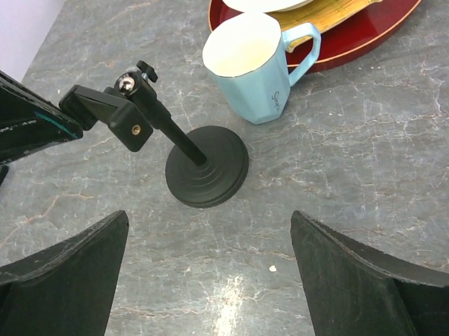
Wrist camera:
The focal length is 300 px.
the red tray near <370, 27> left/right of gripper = Right.
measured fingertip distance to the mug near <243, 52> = 20.7 cm.
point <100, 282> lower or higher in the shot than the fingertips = Lower.
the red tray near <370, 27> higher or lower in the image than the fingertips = Higher.
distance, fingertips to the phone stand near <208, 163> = 22.4 cm.
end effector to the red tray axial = 30.2 cm.
